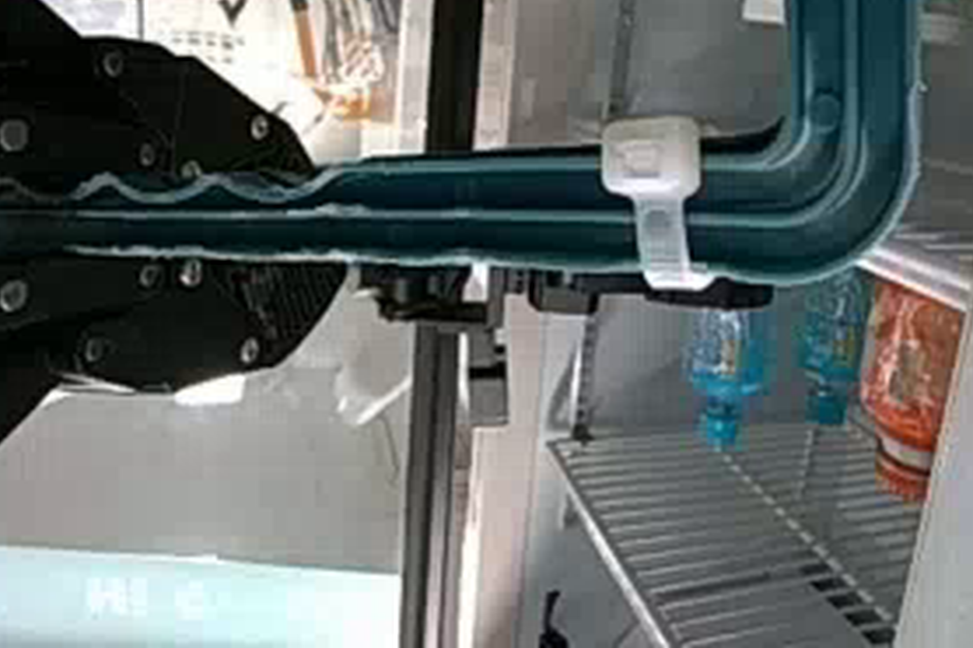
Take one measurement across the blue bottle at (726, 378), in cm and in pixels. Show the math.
Real span ≈ 5.4 cm
Edges: (691, 378), (764, 378)
Apparent span = 764 - 691 = 73 px
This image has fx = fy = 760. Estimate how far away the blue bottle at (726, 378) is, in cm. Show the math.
Depth = focal length · real span / apparent span = 760 · 5.4 / 73 = 56.2 cm
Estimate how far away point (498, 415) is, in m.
0.536
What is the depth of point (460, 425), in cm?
66.9
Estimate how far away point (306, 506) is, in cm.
71.2
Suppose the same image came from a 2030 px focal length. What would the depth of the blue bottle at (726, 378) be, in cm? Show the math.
Depth = focal length · real span / apparent span = 2030 · 5.4 / 73 = 150.2 cm
